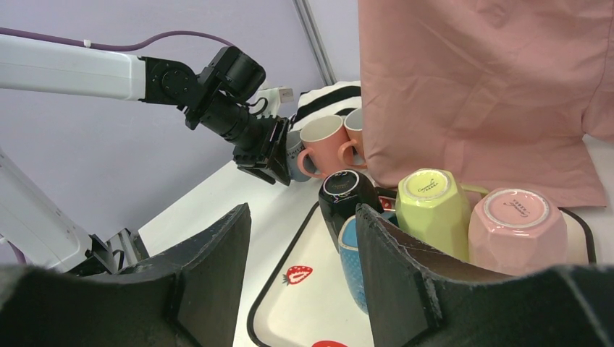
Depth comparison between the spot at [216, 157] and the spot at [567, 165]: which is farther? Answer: the spot at [216, 157]
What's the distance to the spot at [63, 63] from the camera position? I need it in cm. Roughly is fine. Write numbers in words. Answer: thirty-five centimetres
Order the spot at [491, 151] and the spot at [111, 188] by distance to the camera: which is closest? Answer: the spot at [491, 151]
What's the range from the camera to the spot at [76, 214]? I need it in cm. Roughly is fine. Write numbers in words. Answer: seventy centimetres
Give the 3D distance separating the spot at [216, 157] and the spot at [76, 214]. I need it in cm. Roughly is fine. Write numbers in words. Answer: thirty-four centimetres
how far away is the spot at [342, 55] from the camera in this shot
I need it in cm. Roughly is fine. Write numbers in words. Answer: ninety centimetres
